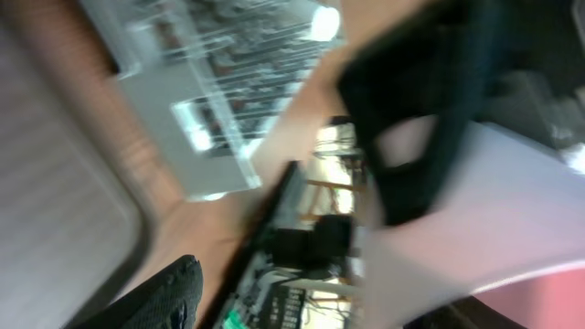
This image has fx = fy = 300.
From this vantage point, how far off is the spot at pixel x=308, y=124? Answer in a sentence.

From where the picture was taken, the spot at pixel x=308, y=124 is about 746mm away.

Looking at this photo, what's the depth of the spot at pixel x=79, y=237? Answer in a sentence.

From the lens, the spot at pixel x=79, y=237 is about 247mm away.

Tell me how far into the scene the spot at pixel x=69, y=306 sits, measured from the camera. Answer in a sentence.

The spot at pixel x=69, y=306 is at a depth of 237mm.

